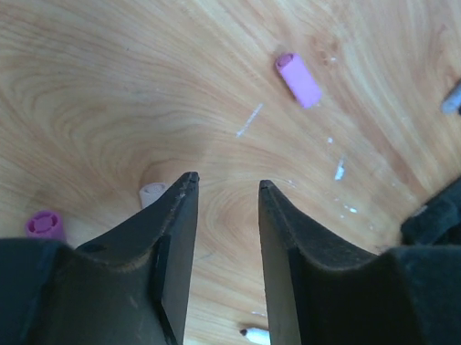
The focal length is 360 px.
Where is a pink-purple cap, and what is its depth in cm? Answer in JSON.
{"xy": [46, 224], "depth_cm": 12.9}
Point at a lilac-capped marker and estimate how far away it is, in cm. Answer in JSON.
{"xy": [291, 67], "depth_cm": 18.7}
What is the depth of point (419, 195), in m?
0.33
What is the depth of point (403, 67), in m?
0.26
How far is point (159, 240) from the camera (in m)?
0.08
